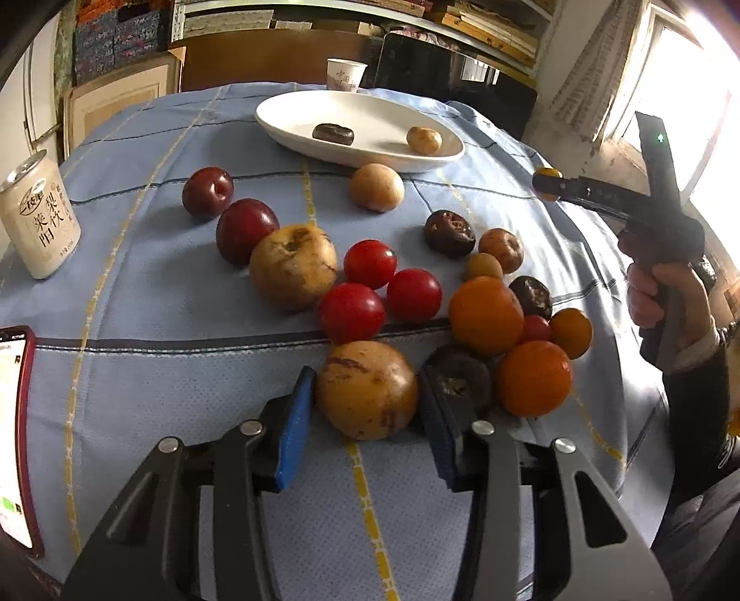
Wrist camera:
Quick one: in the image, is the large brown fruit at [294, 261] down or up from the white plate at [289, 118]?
down
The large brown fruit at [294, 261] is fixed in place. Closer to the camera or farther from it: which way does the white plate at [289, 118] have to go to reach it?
closer
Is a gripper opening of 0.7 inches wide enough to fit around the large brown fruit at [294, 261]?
no
